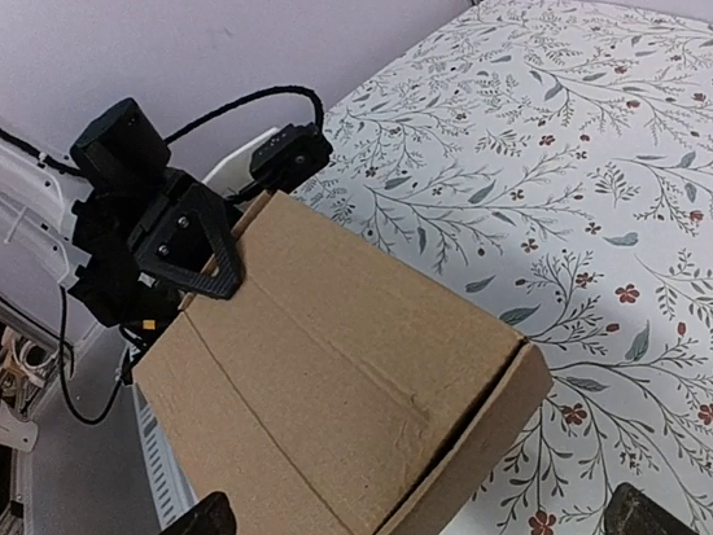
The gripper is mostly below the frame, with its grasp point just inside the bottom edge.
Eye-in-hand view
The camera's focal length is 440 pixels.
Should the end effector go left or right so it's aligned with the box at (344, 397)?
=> Hmm, left.
